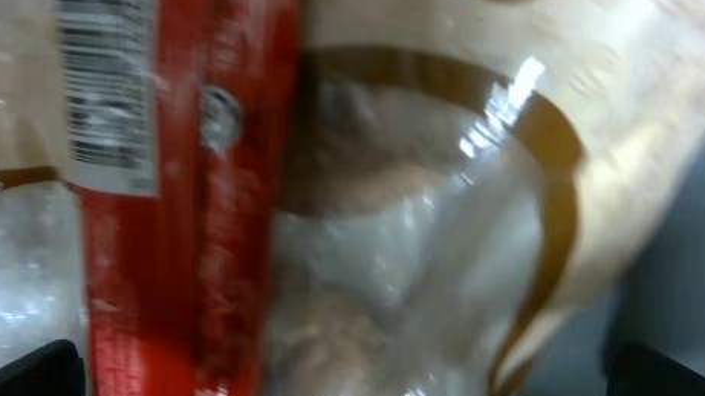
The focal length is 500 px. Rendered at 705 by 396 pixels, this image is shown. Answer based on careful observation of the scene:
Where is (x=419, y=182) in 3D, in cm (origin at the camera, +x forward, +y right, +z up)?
(7.8, 1.0, 0.2)

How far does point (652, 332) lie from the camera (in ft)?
0.311

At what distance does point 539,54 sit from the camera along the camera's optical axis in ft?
0.238

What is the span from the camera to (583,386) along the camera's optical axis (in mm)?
101

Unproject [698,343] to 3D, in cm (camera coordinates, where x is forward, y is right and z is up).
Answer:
(9.4, 6.4, -2.7)

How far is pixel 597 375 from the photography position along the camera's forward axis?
3.93 inches

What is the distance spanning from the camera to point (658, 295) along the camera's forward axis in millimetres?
92

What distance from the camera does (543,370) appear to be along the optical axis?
10.1cm

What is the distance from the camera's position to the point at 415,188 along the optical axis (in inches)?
3.08

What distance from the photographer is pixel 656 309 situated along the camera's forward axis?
3.66 inches

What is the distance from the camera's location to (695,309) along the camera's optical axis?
3.61 inches
